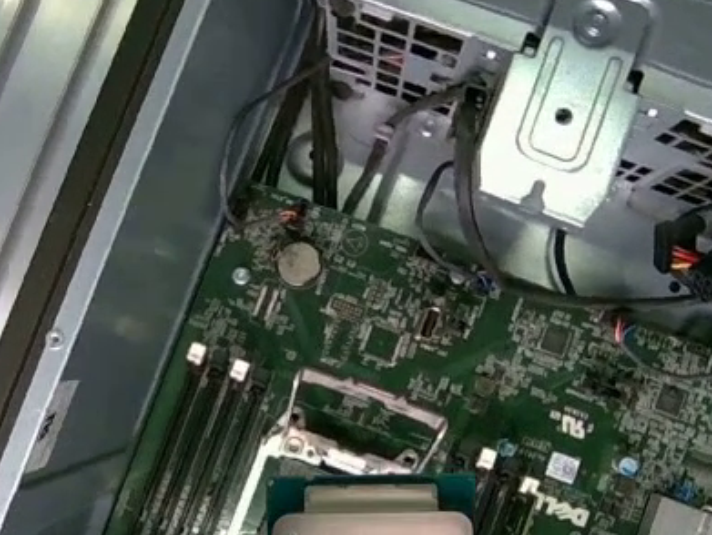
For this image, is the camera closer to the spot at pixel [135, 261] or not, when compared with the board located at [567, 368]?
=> yes
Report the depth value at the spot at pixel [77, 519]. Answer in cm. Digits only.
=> 29.1
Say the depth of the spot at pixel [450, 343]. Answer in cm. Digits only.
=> 33.2
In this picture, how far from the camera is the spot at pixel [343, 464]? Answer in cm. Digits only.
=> 31.7
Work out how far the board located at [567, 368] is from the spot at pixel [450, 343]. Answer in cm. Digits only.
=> 5.5
